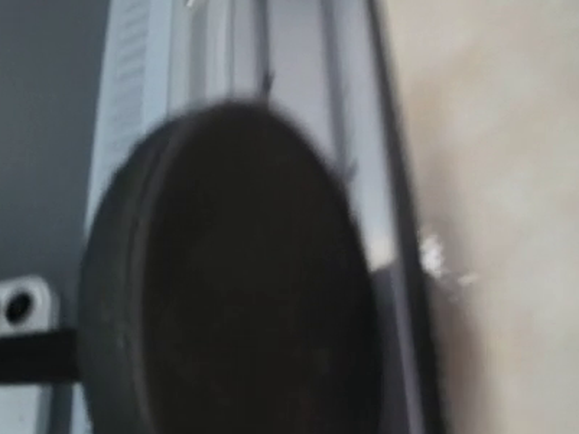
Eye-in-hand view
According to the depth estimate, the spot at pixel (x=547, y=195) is 21 centimetres from the camera.
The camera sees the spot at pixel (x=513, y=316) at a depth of 20 centimetres.
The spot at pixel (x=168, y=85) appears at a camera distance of 30 centimetres.
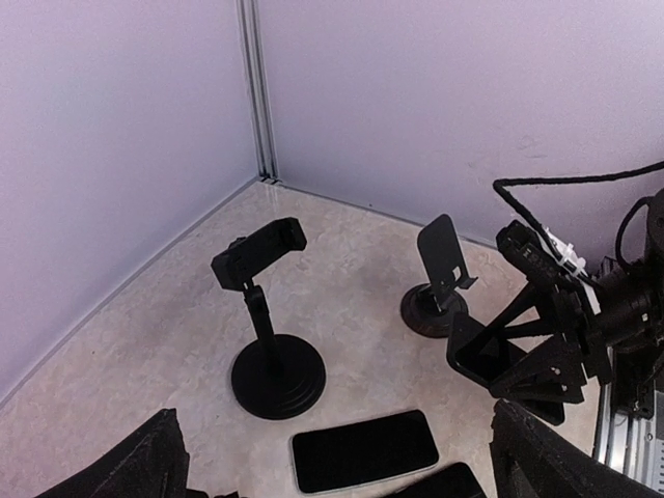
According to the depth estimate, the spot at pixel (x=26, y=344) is 41 centimetres from the camera.
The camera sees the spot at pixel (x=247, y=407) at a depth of 38 centimetres.
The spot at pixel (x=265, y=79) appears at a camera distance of 69 centimetres.
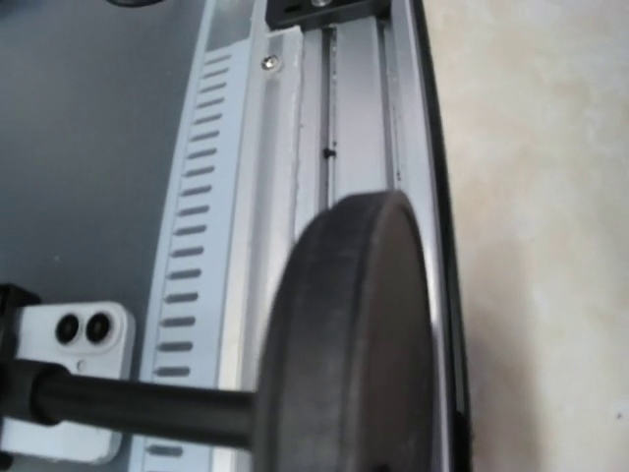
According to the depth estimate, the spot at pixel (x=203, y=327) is 21 centimetres from the camera.
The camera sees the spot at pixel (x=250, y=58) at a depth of 27 centimetres.
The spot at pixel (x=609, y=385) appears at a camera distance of 15 centimetres.
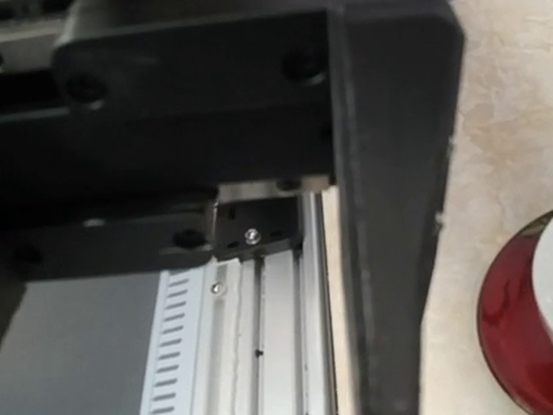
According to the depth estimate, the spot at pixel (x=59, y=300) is 53 centimetres from the camera.
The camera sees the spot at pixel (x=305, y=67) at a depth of 11 centimetres.
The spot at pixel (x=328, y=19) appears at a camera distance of 10 centimetres.
